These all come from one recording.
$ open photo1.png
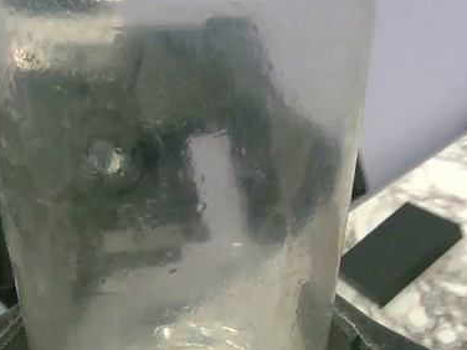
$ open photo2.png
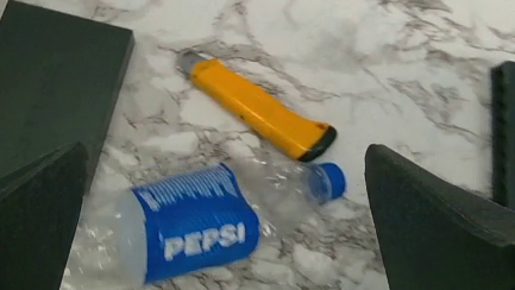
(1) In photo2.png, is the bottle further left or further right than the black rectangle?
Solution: right
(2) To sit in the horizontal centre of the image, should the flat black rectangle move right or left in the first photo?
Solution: left
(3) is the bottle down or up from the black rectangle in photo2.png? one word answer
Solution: down
